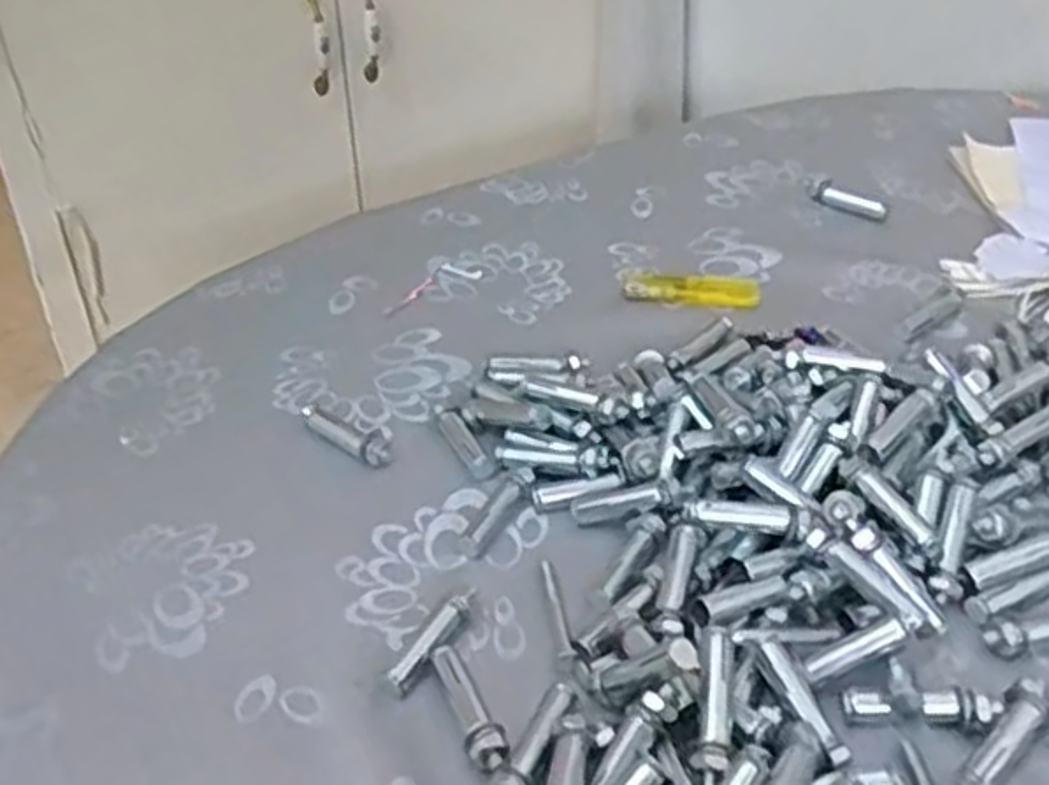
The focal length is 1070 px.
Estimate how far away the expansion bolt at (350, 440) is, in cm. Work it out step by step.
Opposite edges: (301, 419), (390, 454)
Actual span ≈ 4.8 cm
Span in the image = sqrt((390 - 301)^2 + (454 - 419)^2) = 96 px
Depth = focal length * actual span / span in the image = 1070 * 4.8 / 96 = 53.5 cm
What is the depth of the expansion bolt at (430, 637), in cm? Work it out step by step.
Opposite edges: (473, 591), (391, 688)
Actual span ≈ 5.1 cm
Span in the image = sqrt((473 - 391)^2 + (688 - 591)^2) = 127 px
Depth = focal length * actual span / span in the image = 1070 * 5.1 / 127 = 43.0 cm
